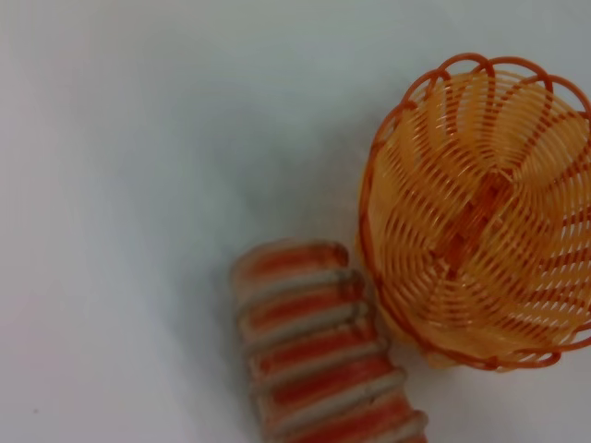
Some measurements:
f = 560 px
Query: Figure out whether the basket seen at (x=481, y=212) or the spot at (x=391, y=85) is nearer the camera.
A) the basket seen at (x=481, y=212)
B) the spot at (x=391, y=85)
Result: A
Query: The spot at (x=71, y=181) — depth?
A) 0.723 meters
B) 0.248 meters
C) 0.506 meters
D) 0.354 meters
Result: B
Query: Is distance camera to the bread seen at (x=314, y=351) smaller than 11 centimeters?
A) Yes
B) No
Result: B
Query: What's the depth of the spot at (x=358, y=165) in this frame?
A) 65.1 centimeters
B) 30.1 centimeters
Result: B
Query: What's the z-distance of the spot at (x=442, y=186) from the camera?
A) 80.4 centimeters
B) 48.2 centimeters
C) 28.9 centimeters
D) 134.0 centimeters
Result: C
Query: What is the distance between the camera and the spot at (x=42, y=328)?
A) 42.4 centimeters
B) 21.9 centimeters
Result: B
